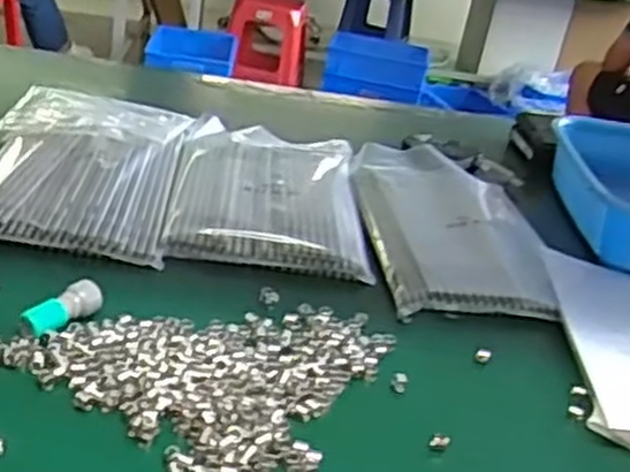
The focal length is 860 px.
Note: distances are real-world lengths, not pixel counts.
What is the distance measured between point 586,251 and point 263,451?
54.6cm

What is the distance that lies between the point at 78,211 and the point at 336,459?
1.099 ft

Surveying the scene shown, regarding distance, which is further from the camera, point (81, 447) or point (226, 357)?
point (226, 357)

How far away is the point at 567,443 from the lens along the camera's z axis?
0.601 meters

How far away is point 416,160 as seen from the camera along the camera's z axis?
99.8 centimetres

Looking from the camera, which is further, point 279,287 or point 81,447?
point 279,287

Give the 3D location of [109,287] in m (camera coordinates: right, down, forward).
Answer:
(-0.160, 0.040, 0.663)

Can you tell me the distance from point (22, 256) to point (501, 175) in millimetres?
590

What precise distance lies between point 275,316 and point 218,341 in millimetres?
65

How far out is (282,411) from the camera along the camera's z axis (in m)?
0.557

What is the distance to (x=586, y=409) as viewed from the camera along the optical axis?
24.74 inches

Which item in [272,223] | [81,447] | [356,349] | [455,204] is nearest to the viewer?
[81,447]

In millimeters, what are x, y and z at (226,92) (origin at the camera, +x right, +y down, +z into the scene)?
(-122, -197, 1173)

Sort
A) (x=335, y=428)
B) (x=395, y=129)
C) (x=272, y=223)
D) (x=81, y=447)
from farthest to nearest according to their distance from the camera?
(x=395, y=129)
(x=272, y=223)
(x=335, y=428)
(x=81, y=447)

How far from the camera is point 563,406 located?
632mm

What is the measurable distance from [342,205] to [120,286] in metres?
0.266

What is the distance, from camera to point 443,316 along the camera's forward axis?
0.734 meters

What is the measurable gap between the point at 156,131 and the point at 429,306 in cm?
38.1

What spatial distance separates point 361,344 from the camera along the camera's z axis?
65.3cm

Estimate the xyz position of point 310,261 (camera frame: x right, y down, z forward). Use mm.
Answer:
(-4, 23, 756)

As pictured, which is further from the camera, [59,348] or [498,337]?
[498,337]

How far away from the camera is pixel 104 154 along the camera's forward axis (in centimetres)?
85.8

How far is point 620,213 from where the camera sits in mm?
861
